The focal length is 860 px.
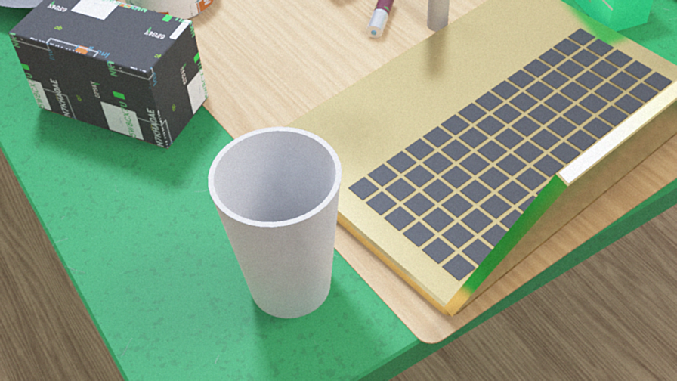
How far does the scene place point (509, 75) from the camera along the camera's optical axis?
2.287 ft

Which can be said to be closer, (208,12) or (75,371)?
(208,12)

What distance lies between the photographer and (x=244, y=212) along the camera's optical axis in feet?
1.821

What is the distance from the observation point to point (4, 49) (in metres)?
0.766

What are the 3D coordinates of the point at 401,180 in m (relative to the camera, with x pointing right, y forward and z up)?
(0.046, 0.627, 0.007)

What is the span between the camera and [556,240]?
603 millimetres

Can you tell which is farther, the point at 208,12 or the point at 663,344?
the point at 663,344

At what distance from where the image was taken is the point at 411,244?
590 mm

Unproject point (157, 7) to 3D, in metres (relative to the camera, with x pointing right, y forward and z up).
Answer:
(-0.159, 0.759, 0.161)

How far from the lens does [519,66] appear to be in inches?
27.71

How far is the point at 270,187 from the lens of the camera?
0.558 m

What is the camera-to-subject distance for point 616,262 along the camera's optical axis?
1397mm

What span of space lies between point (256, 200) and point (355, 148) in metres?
0.120

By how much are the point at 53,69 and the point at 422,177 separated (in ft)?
0.967

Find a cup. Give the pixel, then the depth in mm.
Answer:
(277, 193), 562 mm

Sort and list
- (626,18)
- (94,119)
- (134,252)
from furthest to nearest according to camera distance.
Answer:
(626,18), (94,119), (134,252)

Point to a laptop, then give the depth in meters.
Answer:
[491,140], 0.649 meters

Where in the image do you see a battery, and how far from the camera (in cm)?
(379, 18), 74.9 cm

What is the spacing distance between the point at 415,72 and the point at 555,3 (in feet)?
0.505

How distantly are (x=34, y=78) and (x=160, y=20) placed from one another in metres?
0.117

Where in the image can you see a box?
[112,66]
